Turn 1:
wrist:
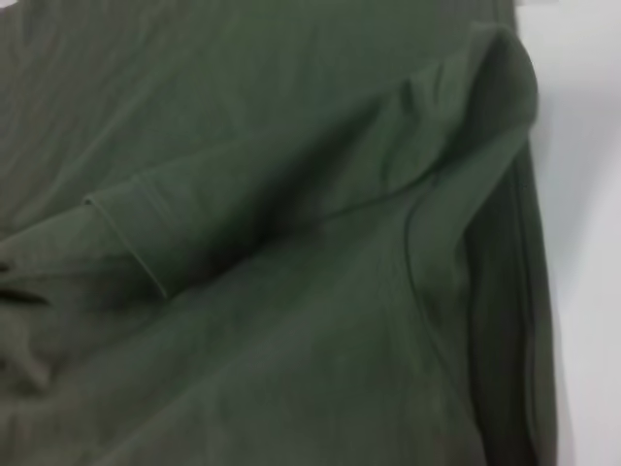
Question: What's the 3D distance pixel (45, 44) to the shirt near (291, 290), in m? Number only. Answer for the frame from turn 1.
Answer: 0.330

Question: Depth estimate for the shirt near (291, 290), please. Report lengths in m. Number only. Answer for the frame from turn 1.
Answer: 0.276

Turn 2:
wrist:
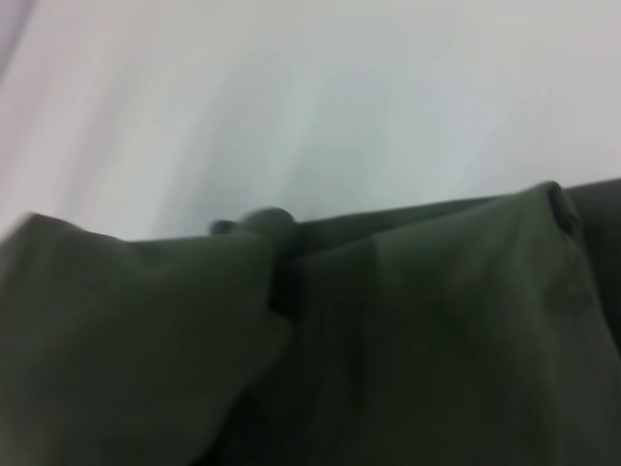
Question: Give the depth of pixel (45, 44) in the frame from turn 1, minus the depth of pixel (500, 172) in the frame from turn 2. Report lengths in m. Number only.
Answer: 0.188

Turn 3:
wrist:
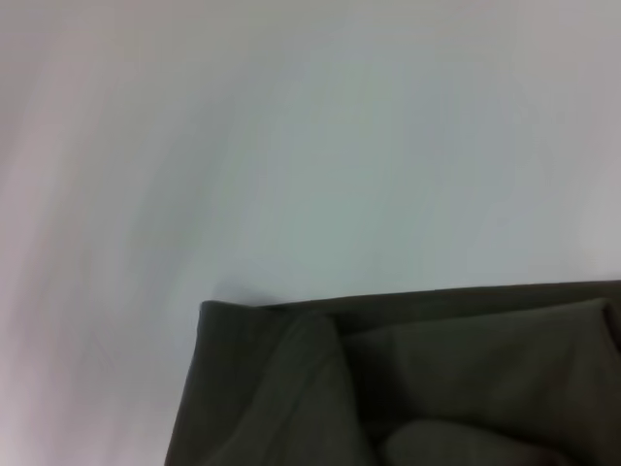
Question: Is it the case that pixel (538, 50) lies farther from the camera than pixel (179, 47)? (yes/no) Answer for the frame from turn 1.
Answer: no

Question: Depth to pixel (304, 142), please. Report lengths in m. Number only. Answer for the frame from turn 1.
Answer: 0.257

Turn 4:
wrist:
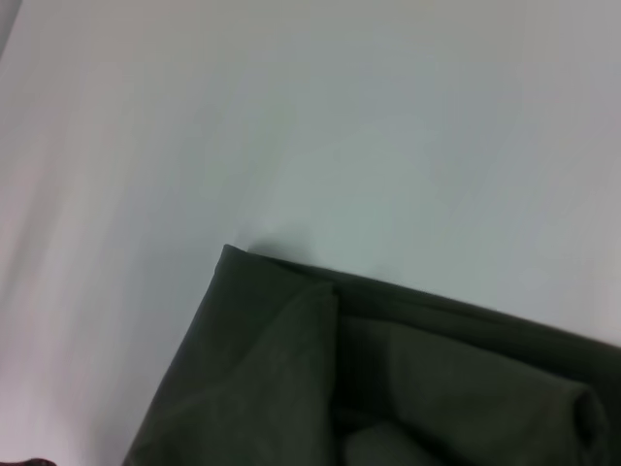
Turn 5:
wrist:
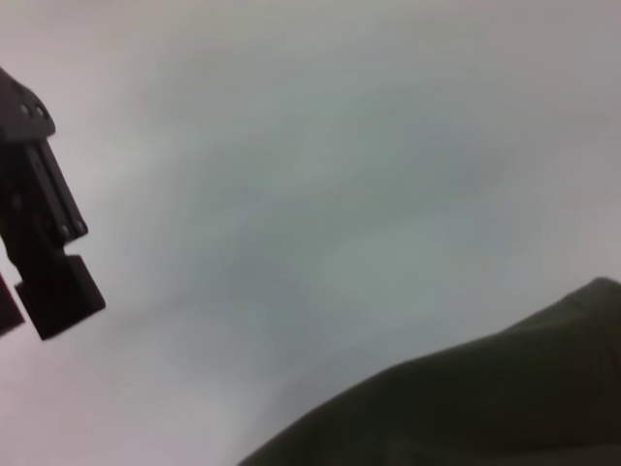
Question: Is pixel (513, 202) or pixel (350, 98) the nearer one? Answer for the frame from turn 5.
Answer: pixel (513, 202)

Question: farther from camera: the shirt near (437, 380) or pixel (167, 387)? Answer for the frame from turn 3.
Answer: pixel (167, 387)

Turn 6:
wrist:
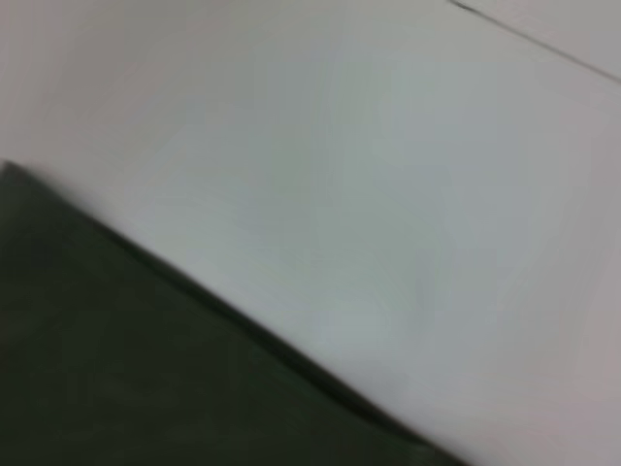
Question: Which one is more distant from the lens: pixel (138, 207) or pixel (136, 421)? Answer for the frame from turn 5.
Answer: pixel (138, 207)

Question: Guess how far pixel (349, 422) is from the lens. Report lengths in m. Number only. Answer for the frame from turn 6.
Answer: 0.259

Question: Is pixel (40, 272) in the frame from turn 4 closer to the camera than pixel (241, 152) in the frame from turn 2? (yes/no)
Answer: no

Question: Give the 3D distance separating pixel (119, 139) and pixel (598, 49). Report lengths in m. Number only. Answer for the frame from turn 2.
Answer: 0.396

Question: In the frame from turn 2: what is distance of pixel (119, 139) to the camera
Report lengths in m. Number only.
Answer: 0.525

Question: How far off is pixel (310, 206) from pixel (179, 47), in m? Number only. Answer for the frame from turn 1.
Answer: 0.187

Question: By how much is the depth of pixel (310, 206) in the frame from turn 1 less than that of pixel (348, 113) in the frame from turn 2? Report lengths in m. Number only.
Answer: 0.076

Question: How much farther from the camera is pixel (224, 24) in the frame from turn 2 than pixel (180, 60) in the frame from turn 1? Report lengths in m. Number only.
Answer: 0.082

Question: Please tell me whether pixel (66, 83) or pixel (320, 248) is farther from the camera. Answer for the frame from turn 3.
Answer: pixel (66, 83)

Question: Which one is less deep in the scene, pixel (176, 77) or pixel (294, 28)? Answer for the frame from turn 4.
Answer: pixel (294, 28)

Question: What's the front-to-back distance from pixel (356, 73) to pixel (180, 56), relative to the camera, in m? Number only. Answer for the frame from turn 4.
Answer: 0.119

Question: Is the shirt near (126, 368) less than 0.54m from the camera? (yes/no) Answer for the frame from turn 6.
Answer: yes

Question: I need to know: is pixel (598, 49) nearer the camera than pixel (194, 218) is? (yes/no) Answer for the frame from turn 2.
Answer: yes

